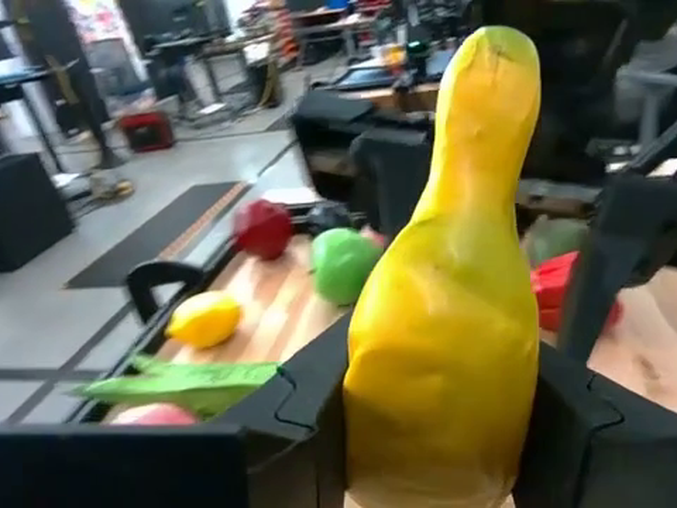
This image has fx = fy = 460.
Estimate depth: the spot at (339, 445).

Approximately 7.5 cm.

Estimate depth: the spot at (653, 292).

Approximately 41.4 cm.

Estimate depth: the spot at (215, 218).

Approximately 315.7 cm.

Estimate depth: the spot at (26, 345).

Approximately 224.8 cm.

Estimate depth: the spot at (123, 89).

Approximately 518.9 cm.

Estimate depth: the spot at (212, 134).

Approximately 526.5 cm.

